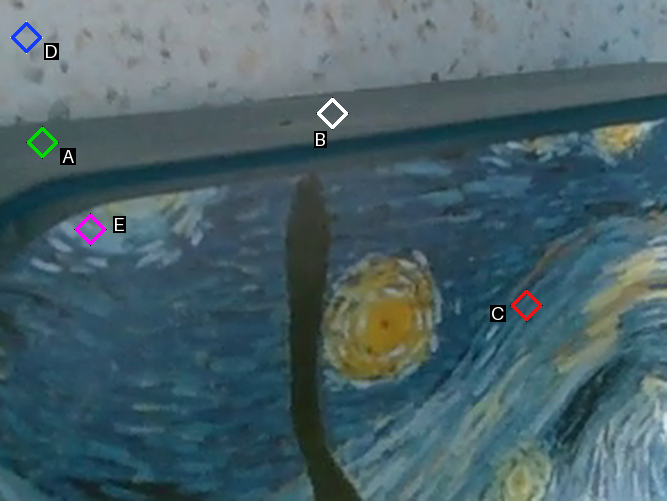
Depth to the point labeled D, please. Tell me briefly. Depth: 139 millimetres.
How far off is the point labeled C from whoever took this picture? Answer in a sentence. The camera is 99 millimetres from the point labeled C.
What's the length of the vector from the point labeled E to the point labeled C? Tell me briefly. ~49 millimetres
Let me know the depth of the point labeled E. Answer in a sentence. It's 74 millimetres away.
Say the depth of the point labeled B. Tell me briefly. Roughly 149 millimetres.
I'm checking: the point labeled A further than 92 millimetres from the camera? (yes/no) yes
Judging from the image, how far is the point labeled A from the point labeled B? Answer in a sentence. It comes to 51 millimetres.
